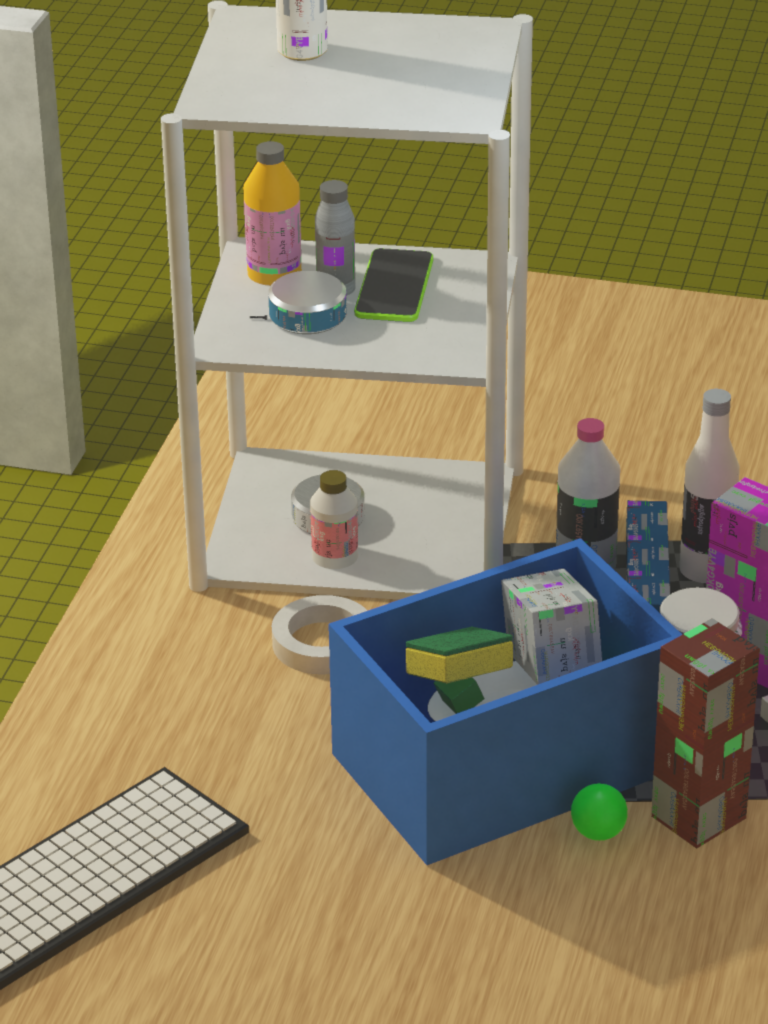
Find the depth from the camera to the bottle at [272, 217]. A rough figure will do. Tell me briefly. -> 3.2 metres, roughly.
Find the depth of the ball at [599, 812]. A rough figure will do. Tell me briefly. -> 2.9 metres or so.
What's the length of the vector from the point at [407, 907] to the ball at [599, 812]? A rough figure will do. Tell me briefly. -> Close to 0.2 metres.
